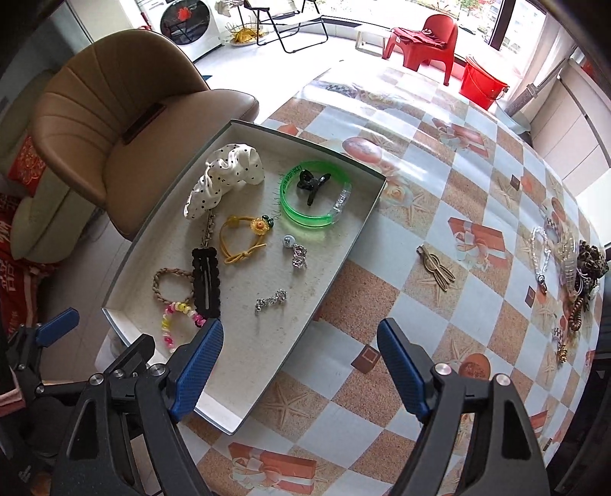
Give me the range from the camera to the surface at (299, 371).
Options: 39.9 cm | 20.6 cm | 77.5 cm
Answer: 20.6 cm
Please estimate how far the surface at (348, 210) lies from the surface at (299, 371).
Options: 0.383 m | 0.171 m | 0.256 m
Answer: 0.171 m
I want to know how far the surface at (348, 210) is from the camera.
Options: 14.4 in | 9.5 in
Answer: 9.5 in
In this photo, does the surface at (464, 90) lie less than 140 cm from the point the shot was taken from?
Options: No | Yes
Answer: Yes
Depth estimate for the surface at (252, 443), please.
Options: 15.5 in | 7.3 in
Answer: 7.3 in
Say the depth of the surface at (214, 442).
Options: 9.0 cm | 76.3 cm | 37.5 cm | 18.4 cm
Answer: 18.4 cm
